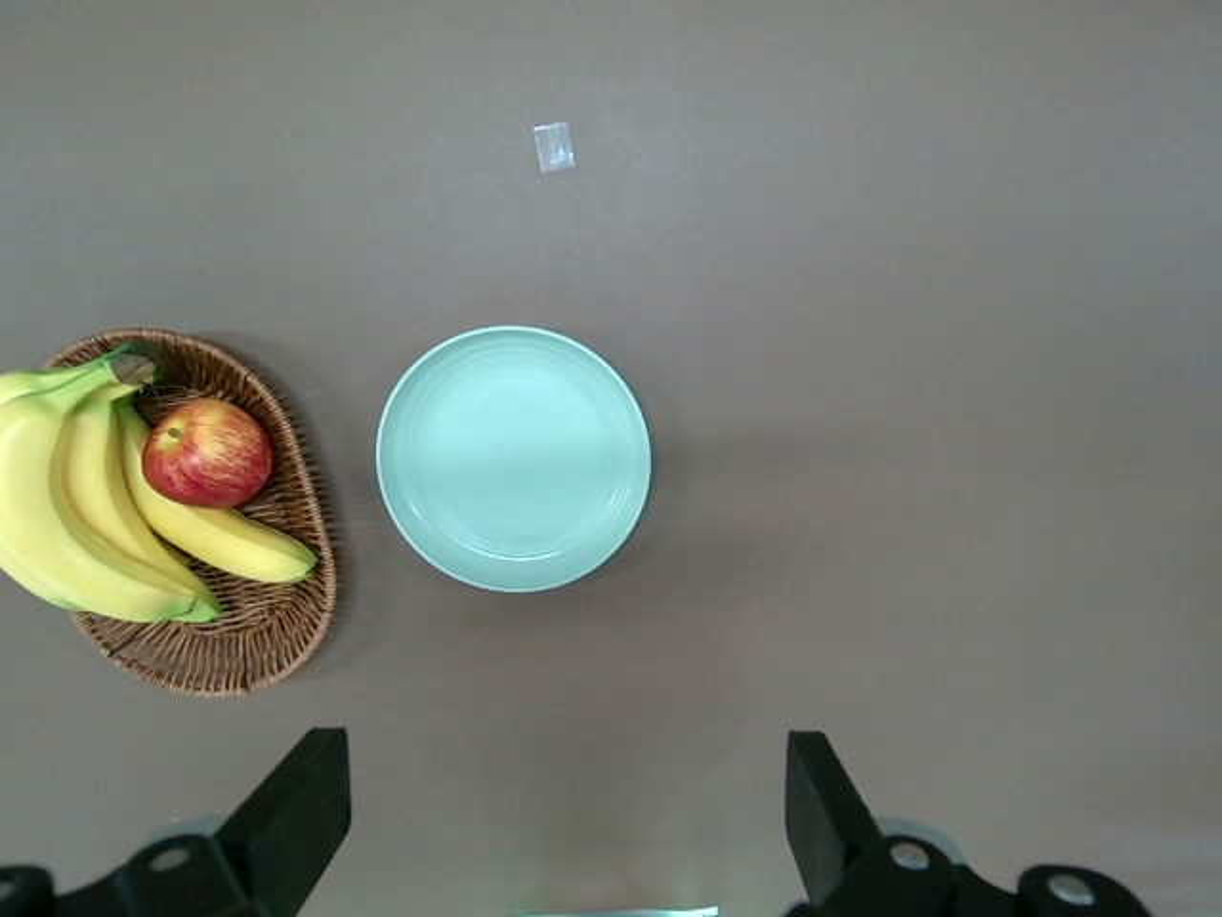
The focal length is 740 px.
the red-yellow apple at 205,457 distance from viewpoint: 479 mm
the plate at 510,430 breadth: 198 mm
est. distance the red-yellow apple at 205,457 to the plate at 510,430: 203 mm
